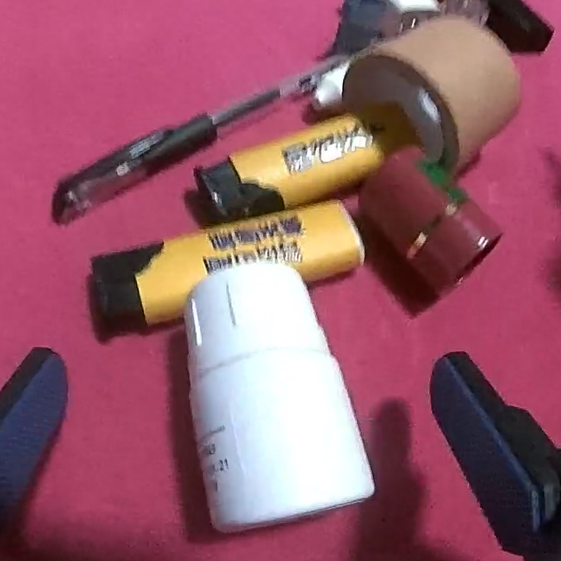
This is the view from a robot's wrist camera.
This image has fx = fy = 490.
Operator: For someone behind the camera facing the same way, is the brown tape roll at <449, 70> on their left-hand side?
Robot: no
Operator: In a mirrored copy of this image, which would be further right, the white bottle at <273, 417> or the brown tape roll?
Robot: the white bottle
Operator: If a sonar at the camera pinged, whose echo would come back first, the brown tape roll or the white bottle at <273, 417>?
Robot: the white bottle
